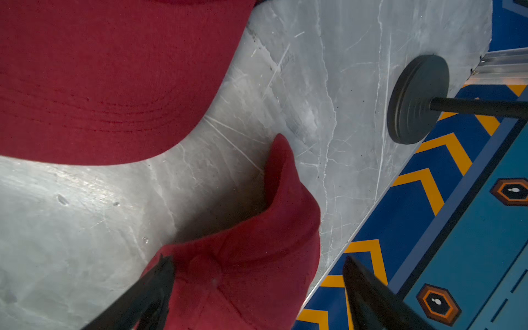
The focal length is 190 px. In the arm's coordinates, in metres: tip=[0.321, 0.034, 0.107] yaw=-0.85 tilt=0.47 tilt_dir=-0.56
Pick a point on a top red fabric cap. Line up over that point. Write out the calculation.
Top red fabric cap: pixel (112, 71)
Where the gripper would land: (215, 186)
Gap right in the image ≈ -0.054 m
Gap up in the image ≈ 0.087 m
Image right, in the arm's axes = (cos(yaw), sin(yaw)) = (cos(-0.85), sin(-0.85)) = (0.660, -0.751)
Image up, in the arm's axes = (-sin(yaw), cos(yaw)) = (0.751, 0.660)
Move = gap right × image right + gap up × image up = -0.054 × (0.660, -0.751) + 0.087 × (0.751, 0.660) = (0.030, 0.098) m
Goal = tip + move = (0.321, 0.034) + (0.030, 0.098) = (0.351, 0.132) m
Length of the move = √(0.030² + 0.098²) = 0.102 m
Lined up before moving (within 0.02 m)? 0.102 ≥ 0.02, so no
